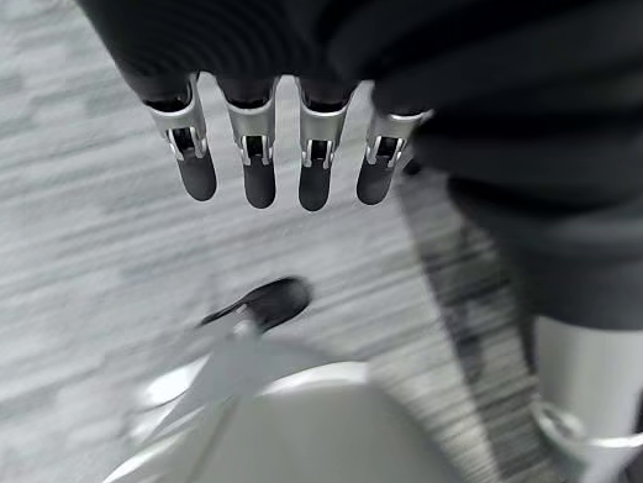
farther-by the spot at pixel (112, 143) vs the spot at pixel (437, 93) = 59 cm.
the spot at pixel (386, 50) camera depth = 6 cm.
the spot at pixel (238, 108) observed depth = 13 cm.
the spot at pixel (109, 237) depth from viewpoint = 62 cm.
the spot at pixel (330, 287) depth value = 65 cm.
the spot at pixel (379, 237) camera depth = 69 cm.
